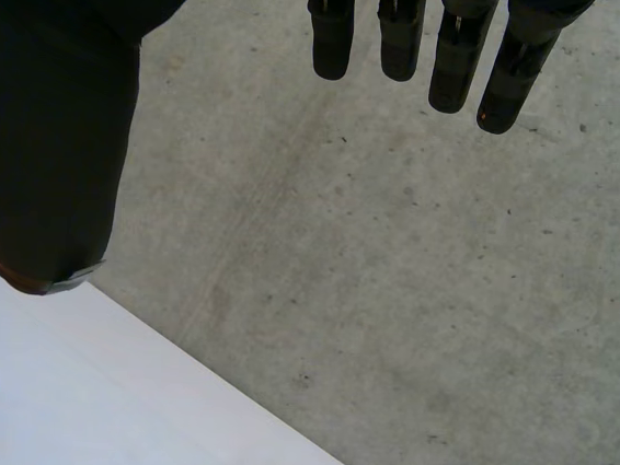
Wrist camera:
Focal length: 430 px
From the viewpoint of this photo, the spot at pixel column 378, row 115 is 0.660 m away.
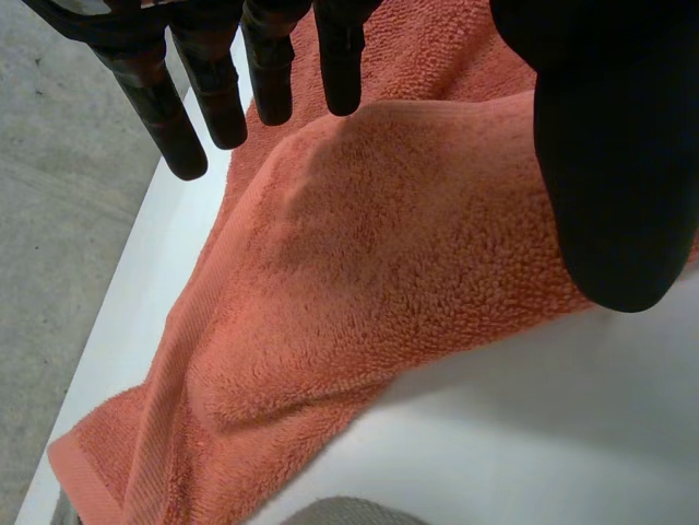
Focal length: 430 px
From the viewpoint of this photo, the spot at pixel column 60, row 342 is 0.506 m away.
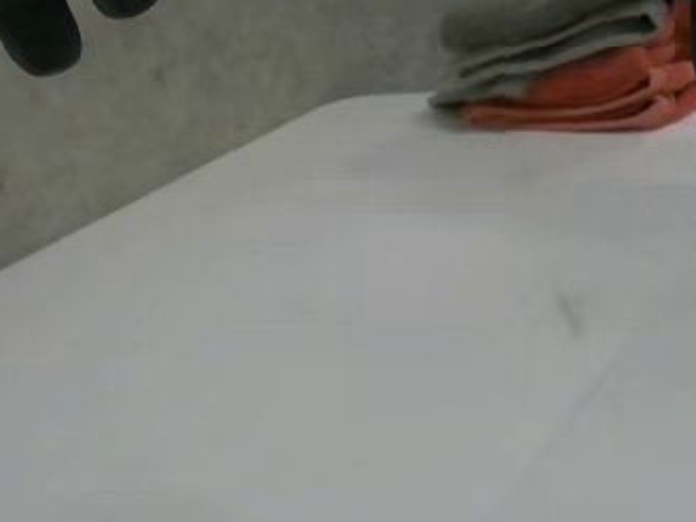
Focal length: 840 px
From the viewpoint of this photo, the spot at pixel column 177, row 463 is 0.373 m away.
